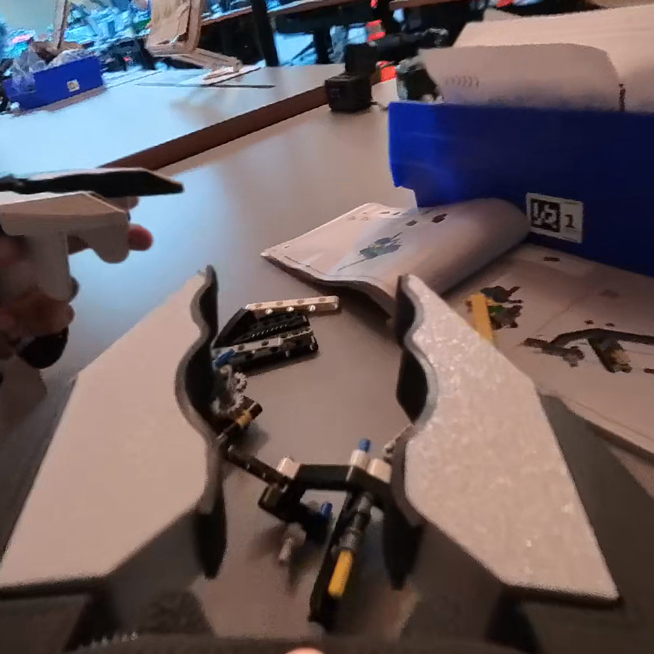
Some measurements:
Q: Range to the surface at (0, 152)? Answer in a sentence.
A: It's 43.6 inches away.
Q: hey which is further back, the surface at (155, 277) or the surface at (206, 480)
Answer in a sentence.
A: That's the surface at (155, 277).
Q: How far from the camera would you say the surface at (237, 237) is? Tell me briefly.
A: Roughly 20.3 inches from the viewpoint.
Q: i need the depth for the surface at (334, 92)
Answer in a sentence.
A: It's roughly 33.2 inches from the lens.
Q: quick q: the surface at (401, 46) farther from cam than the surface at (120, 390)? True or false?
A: true
